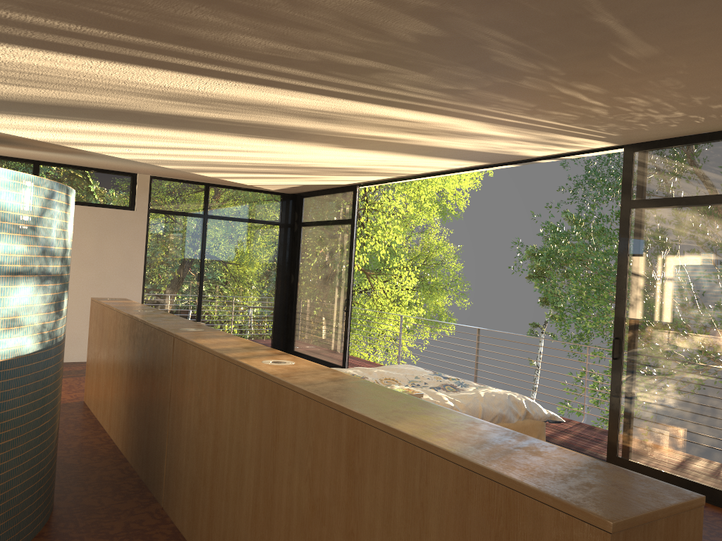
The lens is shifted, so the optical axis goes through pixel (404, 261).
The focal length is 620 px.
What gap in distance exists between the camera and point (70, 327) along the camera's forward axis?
7826mm

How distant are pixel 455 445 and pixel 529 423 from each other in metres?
2.75

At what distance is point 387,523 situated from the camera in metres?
1.68

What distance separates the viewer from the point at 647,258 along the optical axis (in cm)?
459

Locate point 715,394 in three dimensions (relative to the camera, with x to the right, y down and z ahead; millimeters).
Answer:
(2050, 879, 4114)

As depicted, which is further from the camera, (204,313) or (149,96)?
(204,313)

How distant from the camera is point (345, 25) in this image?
4.50ft

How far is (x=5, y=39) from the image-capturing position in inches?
52.2

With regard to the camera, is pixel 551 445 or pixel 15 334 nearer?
pixel 551 445

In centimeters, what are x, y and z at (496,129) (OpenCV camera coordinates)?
(50, -71, 338)

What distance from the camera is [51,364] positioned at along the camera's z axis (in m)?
3.09

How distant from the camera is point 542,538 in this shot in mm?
1243

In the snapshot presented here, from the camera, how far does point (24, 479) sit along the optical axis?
2.88m

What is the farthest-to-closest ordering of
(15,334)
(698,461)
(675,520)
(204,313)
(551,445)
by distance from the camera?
(204,313), (698,461), (15,334), (551,445), (675,520)

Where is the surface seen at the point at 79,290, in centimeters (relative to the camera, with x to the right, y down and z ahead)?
(-411, 37, 787)

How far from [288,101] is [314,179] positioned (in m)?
4.49

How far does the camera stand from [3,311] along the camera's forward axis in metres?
2.67

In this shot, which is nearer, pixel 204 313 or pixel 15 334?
pixel 15 334

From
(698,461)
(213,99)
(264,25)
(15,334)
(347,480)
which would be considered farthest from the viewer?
(698,461)

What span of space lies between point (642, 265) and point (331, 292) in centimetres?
480

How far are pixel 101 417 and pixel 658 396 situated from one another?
14.2 ft

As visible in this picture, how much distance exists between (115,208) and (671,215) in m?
6.81

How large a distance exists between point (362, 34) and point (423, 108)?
111 cm
